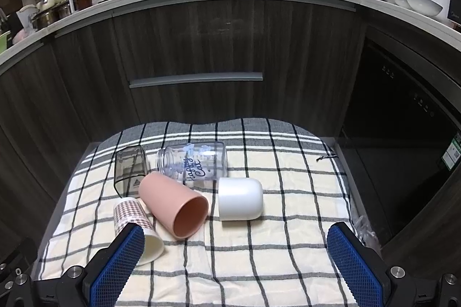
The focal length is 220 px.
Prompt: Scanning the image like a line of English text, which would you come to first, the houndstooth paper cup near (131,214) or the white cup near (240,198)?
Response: the houndstooth paper cup

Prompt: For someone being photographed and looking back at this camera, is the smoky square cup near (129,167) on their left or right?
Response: right

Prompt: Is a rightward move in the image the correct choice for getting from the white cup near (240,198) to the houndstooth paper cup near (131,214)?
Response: no

